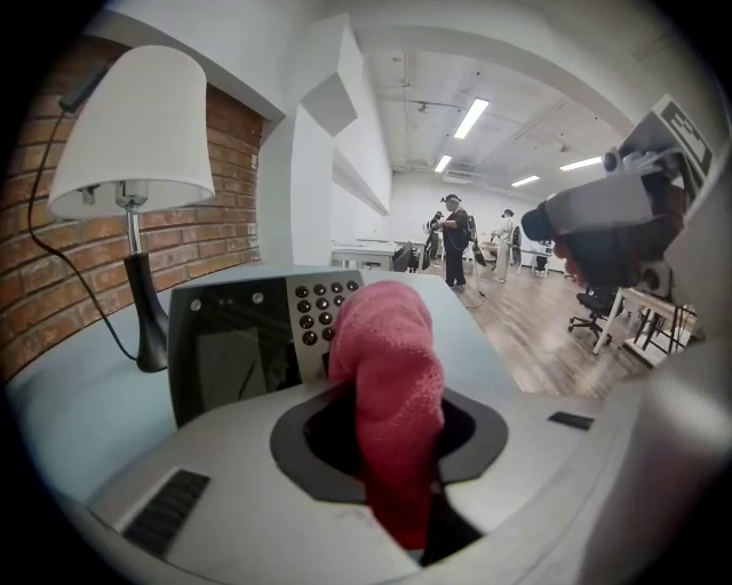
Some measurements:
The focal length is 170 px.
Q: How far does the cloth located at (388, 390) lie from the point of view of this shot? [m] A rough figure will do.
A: 0.06 m
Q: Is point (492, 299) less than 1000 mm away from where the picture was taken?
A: no
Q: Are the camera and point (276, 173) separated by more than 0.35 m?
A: yes
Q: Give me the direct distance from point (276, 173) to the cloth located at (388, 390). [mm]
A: 853 mm
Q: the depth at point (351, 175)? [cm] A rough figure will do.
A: 153 cm
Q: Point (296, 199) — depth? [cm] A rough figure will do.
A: 65 cm
